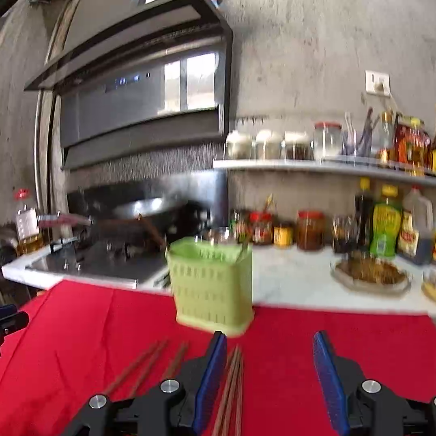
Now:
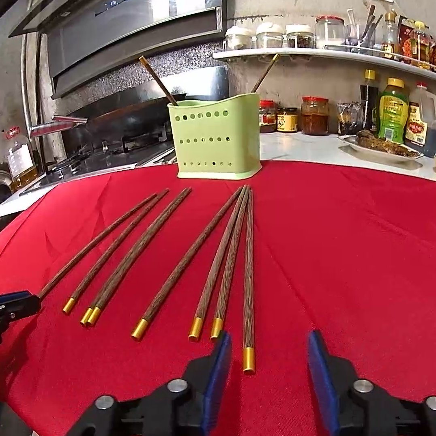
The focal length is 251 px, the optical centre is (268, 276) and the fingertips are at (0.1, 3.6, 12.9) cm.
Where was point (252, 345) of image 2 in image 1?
out of view
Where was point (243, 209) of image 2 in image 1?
[233, 387]
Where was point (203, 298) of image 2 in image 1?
out of view
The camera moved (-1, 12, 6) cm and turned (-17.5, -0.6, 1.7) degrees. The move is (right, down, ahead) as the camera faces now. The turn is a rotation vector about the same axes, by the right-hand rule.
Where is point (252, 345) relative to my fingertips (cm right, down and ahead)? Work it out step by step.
Same point in image 1: out of view, so can't triangulate
Depth by eye ≈ 15.0 cm
Right of the camera = (x - centre x) × depth / focal length = (252 - 268) × 15.0 / 251 = -1.0 cm
Down from the camera = (y - centre y) × depth / focal length = (345 - 276) × 15.0 / 251 = 4.1 cm
From the fingertips = (right, down, depth) - fingertips = (-1.0, 4.1, 15.0) - (0.1, 3.6, 12.9) = (-1.1, 0.5, 2.1) cm
Between the fingers? no
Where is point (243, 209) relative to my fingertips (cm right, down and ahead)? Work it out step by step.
Same point in image 1: (233, 387)
Lens distortion: too large to triangulate
Depth by eye ≈ 28.0 cm
Right of the camera ≈ -2.9 cm
Down from the camera ≈ -7.6 cm
From the fingertips = (right, down, depth) - fingertips = (-2.9, -7.6, 28.0) - (0.1, 3.6, 12.9) = (-3.0, -11.2, 15.1) cm
Between the fingers? no
